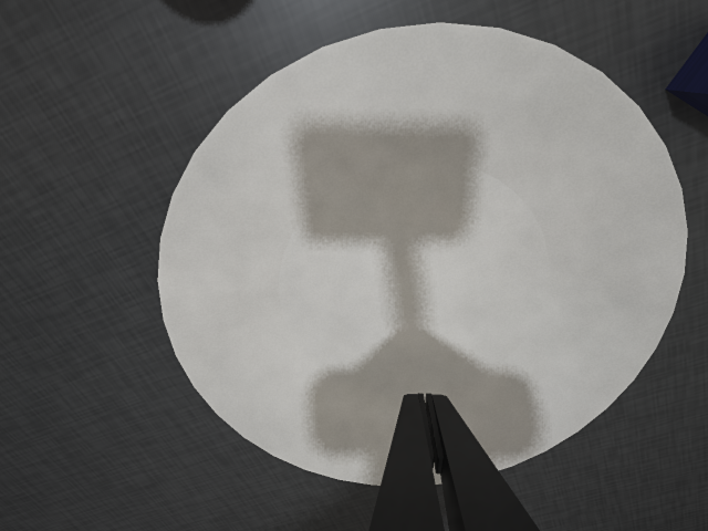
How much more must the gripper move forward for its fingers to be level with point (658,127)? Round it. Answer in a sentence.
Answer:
Only counting the approach direction, point (658,127) is forward of the fingertip plane by 8 centimetres.
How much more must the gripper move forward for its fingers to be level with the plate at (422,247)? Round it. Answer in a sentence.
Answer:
Only counting the approach direction, the plate at (422,247) is forward of the fingertip plane by 7 centimetres.
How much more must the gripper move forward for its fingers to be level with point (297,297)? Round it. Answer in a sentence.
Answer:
Only counting the approach direction, point (297,297) is forward of the fingertip plane by 7 centimetres.
